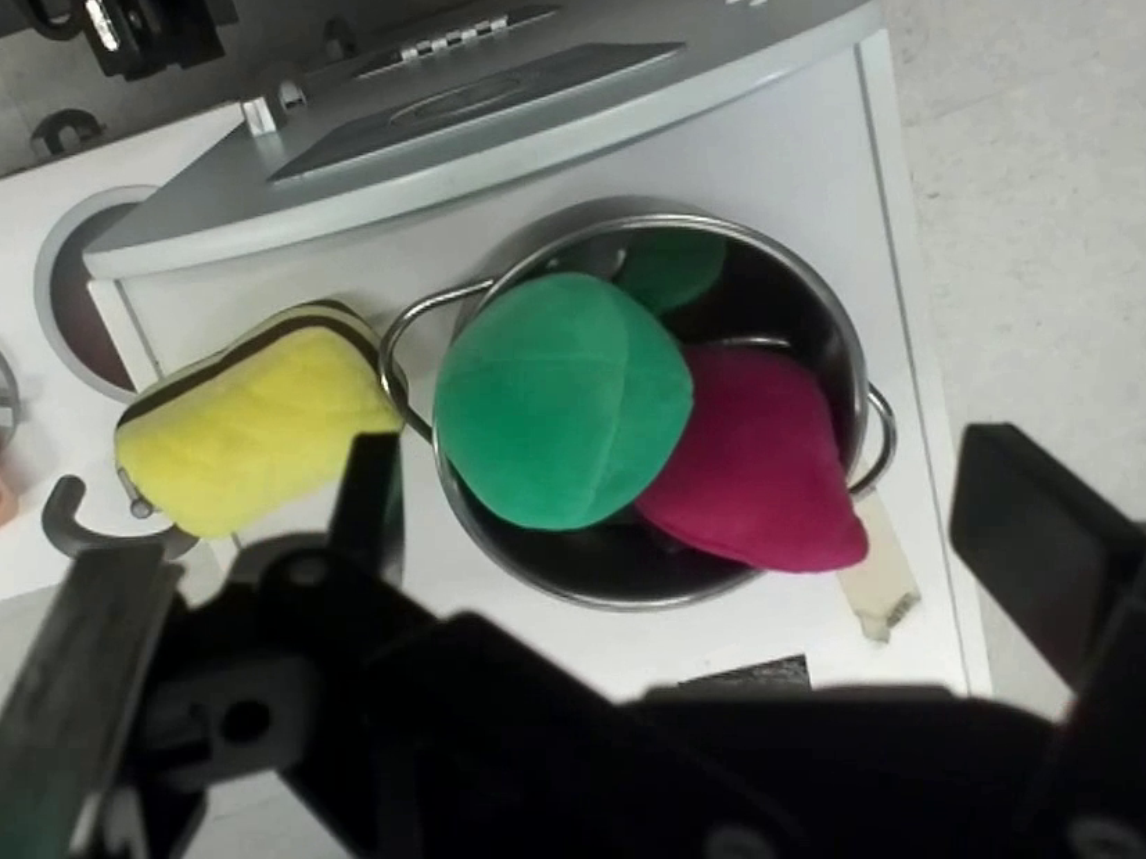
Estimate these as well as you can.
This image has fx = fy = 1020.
<question>Work out how far the green plush toy is from the camera's viewpoint.
A) 11.7 centimetres
B) 23.5 centimetres</question>
<answer>B) 23.5 centimetres</answer>
<question>Is it the silver pot or the sink that's closer to the camera?
A) the silver pot
B) the sink</question>
<answer>A) the silver pot</answer>
<question>check: width of the yellow plush located at x=259, y=423 < 12 centimetres?
A) No
B) Yes</question>
<answer>B) Yes</answer>
